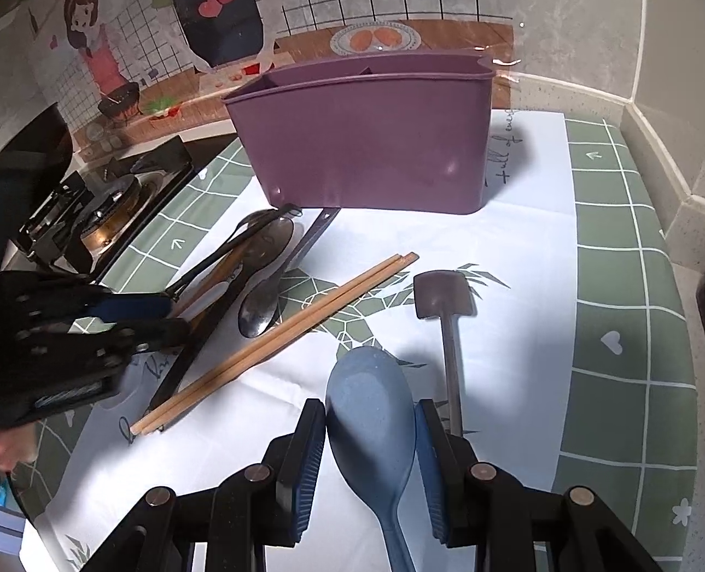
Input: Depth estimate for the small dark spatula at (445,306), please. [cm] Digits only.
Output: 19
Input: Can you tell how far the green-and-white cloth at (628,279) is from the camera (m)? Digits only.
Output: 0.16
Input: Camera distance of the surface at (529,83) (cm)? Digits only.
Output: 29
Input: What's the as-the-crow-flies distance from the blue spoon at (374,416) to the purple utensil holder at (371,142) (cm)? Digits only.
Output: 17
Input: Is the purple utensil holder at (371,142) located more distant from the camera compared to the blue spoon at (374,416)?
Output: Yes.
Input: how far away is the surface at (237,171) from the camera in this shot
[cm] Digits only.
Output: 34
